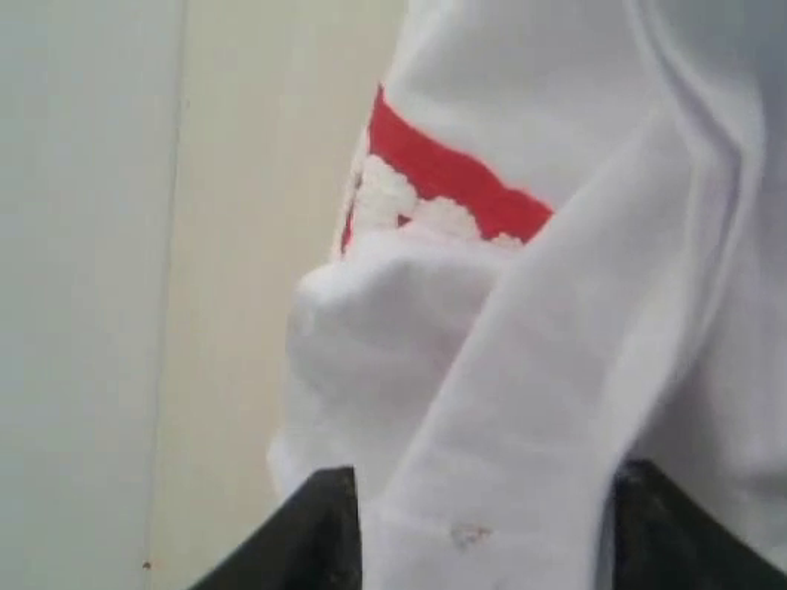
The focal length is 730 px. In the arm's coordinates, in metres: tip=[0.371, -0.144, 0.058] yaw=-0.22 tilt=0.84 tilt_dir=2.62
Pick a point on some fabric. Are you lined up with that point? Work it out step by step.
Fabric: pixel (720, 305)
Going straight down, the gripper lands at: (599, 474)
Error right in the image ≈ 0.018 m
Error up in the image ≈ 0.034 m
Image right, in the arm's axes = (cos(yaw), sin(yaw)) = (cos(-0.22), sin(-0.22)) = (0.976, -0.218)
Image up, in the arm's axes = (-sin(yaw), cos(yaw)) = (0.218, 0.976)
Move = error right × image right + error up × image up = 0.018 × (0.976, -0.218) + 0.034 × (0.218, 0.976) = (0.025, 0.029) m
New position = tip + move = (0.371, -0.144) + (0.025, 0.029) = (0.396, -0.115) m
Distance to move = √(0.025² + 0.029²) = 0.038 m
Lined up (within 0.02 m)? 0.038 ≥ 0.02, so no
